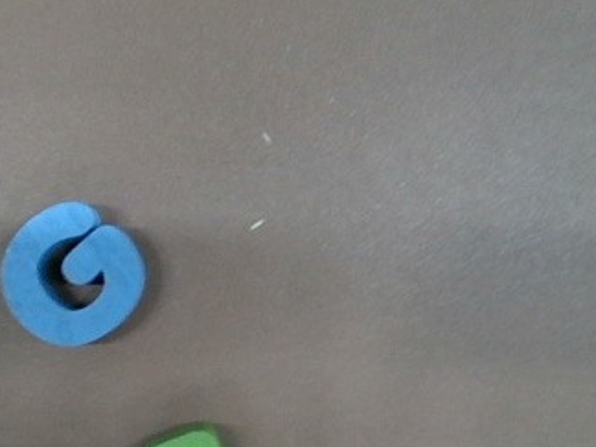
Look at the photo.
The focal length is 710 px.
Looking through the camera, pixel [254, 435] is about 0.166m away.
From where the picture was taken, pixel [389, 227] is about 0.170m away.
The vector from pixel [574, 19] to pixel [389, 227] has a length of 0.065m.
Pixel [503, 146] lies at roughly 0.172m from the camera.
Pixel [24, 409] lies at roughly 0.163m from the camera.
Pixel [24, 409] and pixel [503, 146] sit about 0.129m from each other.
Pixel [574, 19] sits 0.174m from the camera.
